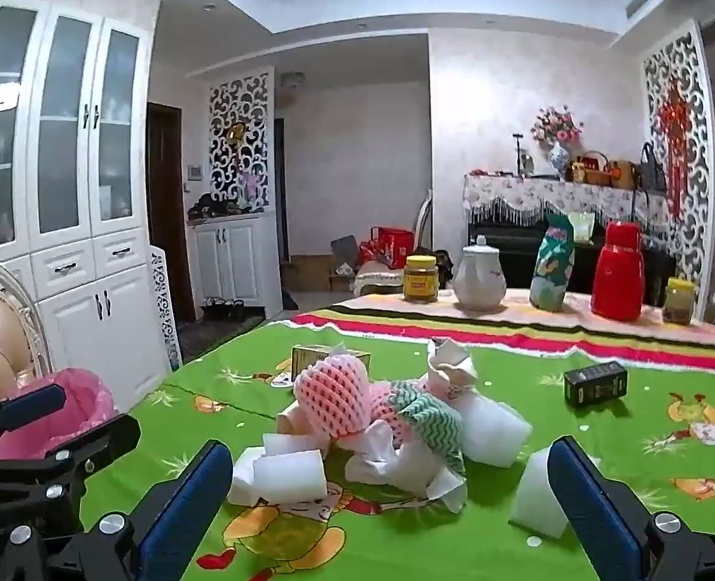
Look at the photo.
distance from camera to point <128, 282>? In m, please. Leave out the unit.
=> 1.810
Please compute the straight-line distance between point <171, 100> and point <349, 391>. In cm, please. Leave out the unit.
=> 369.7
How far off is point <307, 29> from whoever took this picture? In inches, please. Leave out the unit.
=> 100.4
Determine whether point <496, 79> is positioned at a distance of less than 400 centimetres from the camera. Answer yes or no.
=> Yes
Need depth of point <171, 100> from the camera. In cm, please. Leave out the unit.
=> 295.2
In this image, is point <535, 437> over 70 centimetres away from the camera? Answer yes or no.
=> No
